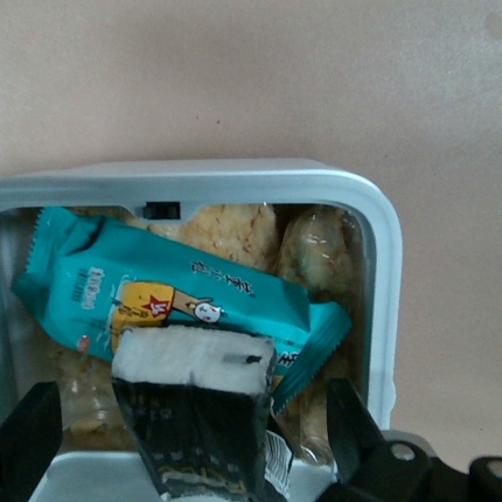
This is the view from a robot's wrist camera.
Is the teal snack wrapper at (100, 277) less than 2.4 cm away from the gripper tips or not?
no
